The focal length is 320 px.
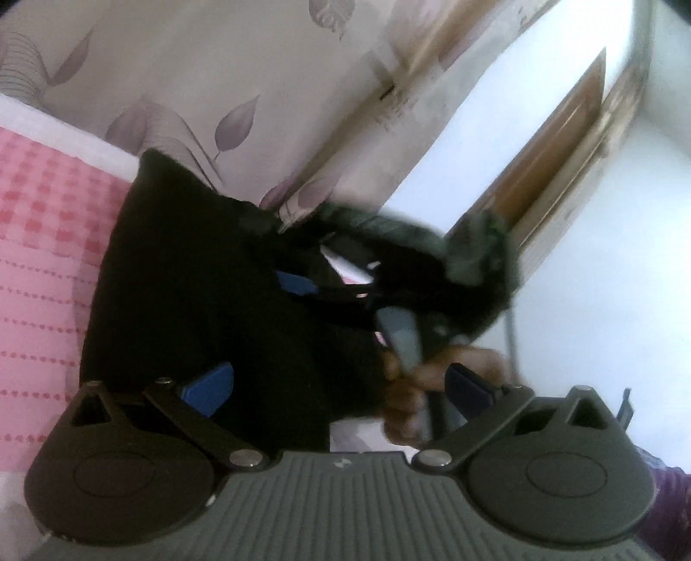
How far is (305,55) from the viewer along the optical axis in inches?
14.78

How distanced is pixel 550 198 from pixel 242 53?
4.773 feet

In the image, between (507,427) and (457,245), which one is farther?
(457,245)

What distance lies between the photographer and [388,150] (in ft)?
1.937

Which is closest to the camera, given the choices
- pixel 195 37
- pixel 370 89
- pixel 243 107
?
pixel 195 37

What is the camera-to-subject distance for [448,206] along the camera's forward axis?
3.029 ft

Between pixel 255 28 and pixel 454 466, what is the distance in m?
0.471

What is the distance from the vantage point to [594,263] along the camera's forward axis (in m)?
1.369

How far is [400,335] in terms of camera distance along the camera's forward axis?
7.92 inches

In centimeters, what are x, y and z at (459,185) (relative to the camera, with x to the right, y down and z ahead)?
(34.8, -30.5, 87.7)

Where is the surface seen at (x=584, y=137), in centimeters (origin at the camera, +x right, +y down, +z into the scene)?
(126.2, -78.7, 118.8)

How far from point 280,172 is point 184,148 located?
0.174 m

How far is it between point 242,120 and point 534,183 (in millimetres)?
1270

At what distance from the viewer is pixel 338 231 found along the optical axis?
0.179m

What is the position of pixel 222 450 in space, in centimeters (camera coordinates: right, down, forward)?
(-2.7, 3.7, 6.4)

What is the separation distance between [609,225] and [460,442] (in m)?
1.926

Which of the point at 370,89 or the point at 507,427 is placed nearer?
the point at 507,427

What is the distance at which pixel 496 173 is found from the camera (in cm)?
95.1

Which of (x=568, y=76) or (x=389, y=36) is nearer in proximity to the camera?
(x=389, y=36)

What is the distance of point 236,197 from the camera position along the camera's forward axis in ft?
1.624

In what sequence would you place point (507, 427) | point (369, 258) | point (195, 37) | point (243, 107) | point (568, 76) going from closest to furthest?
1. point (507, 427)
2. point (369, 258)
3. point (195, 37)
4. point (243, 107)
5. point (568, 76)

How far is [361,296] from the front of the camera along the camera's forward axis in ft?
0.762

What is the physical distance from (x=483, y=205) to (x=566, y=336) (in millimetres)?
987
